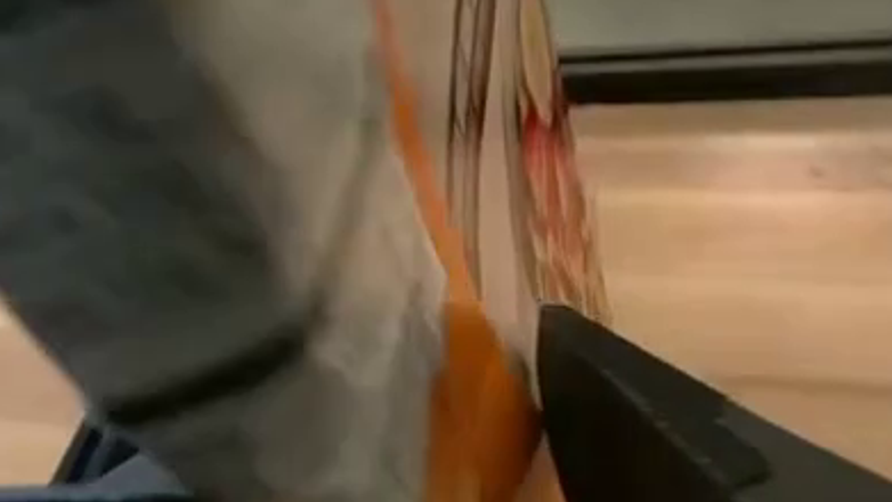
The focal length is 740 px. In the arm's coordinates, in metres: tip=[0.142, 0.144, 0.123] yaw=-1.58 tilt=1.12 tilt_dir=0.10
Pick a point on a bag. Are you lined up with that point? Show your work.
Bag: at (446, 201)
Spot straight below the gripper: (451, 336)
Error right in the image ≈ 0.005 m
Error up in the image ≈ -0.008 m (measured parallel to the ground, though from here the point appears above the landing spot)
Image right, in the arm's axes = (cos(yaw), sin(yaw)) = (cos(-1.58), sin(-1.58)) = (-0.009, -1.000)
Image up, in the arm's axes = (-sin(yaw), cos(yaw)) = (1.000, -0.009)
Move = error right × image right + error up × image up = 0.005 × (-0.009, -1.000) + (-0.008) × (1.000, -0.009) = (-0.008, -0.005) m
New position = tip + move = (0.142, 0.144) + (-0.008, -0.005) = (0.134, 0.139) m
Length of the move = √((-0.008)² + (-0.005)²) = 0.009 m
Lined up (within 0.02 m)? 0.009 < 0.02, so yes
